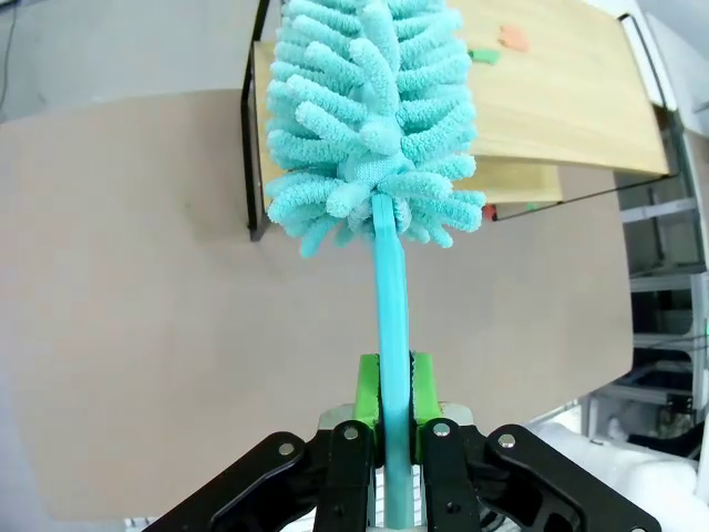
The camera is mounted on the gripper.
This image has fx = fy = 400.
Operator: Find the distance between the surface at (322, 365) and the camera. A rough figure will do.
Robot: 547 mm
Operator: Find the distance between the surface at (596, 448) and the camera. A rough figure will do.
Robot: 688 mm
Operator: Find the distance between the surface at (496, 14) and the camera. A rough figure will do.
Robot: 274 mm
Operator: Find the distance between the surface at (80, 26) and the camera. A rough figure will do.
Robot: 1093 mm
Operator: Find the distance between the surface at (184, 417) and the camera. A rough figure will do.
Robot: 480 mm
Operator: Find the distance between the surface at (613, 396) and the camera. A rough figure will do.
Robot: 1748 mm
